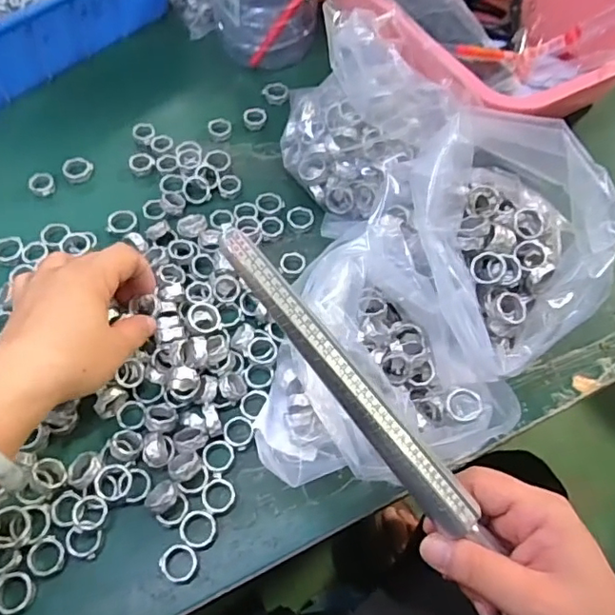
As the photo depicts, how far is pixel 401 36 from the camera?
0.463 m

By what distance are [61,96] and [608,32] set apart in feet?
1.650

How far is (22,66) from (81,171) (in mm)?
127

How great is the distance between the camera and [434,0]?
553 mm

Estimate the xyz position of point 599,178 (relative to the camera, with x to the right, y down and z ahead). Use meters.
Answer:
(0.176, -0.078, 0.343)

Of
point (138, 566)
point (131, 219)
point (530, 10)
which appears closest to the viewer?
point (138, 566)

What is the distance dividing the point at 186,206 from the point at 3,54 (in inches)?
8.65

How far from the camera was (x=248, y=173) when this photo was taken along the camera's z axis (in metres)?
0.482

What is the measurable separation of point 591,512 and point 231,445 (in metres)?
0.948

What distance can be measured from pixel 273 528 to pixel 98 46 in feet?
1.615

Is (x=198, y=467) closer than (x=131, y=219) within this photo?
Yes

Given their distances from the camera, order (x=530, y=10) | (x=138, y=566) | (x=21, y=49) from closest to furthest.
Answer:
(x=138, y=566) < (x=21, y=49) < (x=530, y=10)

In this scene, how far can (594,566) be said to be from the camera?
0.258m

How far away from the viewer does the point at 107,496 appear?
32.6 cm

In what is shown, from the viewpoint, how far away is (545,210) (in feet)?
1.360

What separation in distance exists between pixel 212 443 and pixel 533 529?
0.630ft

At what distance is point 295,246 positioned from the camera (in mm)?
448

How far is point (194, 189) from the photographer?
468 mm

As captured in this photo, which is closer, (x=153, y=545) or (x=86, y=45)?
(x=153, y=545)

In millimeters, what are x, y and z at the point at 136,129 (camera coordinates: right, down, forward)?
(-156, -160, 498)

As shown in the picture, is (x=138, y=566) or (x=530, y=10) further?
(x=530, y=10)

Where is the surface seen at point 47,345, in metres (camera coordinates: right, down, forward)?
(-0.139, 0.020, 0.285)

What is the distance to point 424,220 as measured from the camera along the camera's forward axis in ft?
1.127
